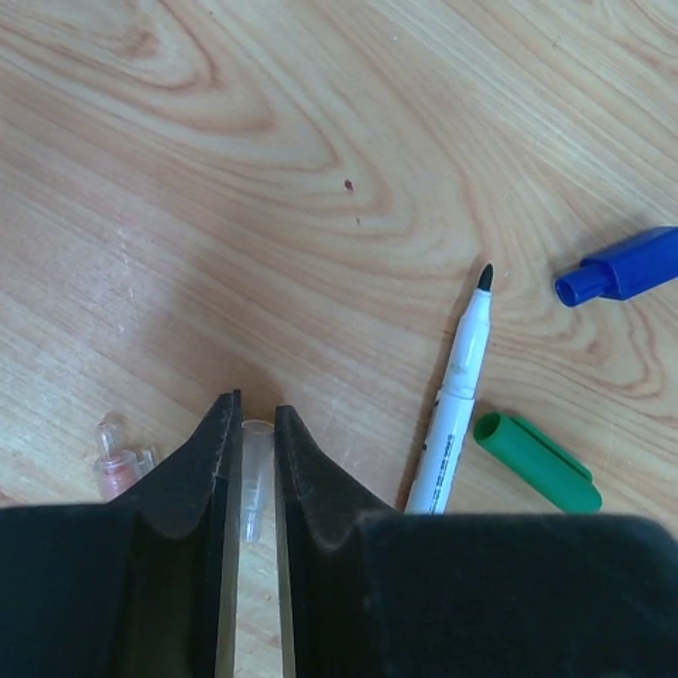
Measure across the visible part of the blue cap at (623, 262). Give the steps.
Actual size ≈ 1.4 cm
Opposite edges: (615, 244), (637, 294)
Size in the image = √((637 − 615)² + (294 − 244)²) = 55 px
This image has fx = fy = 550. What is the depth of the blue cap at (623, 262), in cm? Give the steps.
Distance from the camera = focal length × actual size ÷ size in the image = 550 × 1.4 ÷ 55 = 14.0 cm
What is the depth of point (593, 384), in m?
0.161
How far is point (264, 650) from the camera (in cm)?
16.6
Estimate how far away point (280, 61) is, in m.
0.137
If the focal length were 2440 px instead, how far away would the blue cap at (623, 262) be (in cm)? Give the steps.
Distance from the camera = focal length × actual size ÷ size in the image = 2440 × 1.4 ÷ 55 = 62.1 cm
